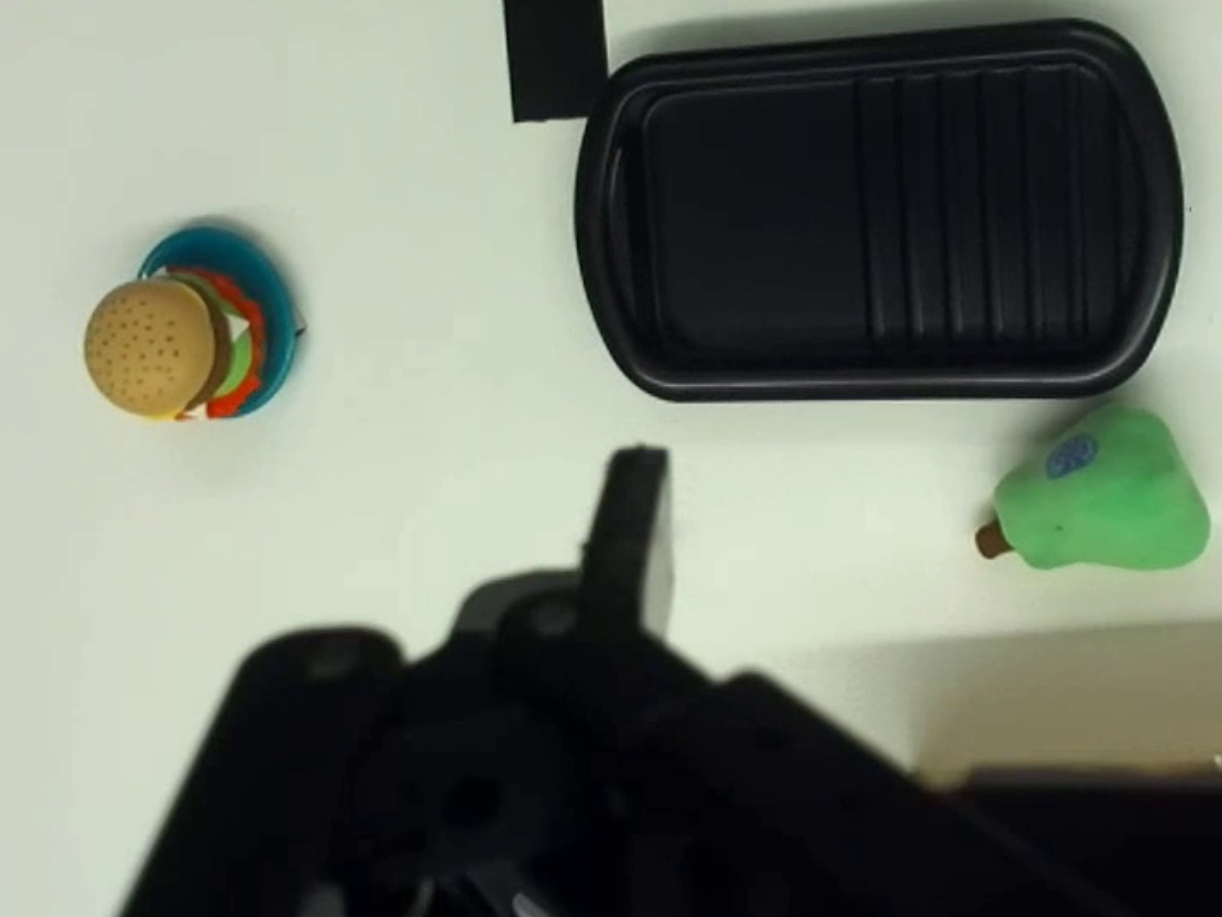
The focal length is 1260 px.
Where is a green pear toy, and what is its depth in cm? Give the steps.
Location: (1102, 504)
Endpoints: (998, 485), (1197, 489)
Size in pixels = √((1197 - 998)² + (489 - 485)²) = 199 px
Actual size ≈ 8.0 cm
Distance from the camera = focal length × actual size / size in pixels = 1260 × 8.0 / 199 = 50.7 cm
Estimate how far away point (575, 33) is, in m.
0.57
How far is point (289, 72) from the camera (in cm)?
61.7
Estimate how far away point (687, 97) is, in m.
0.55
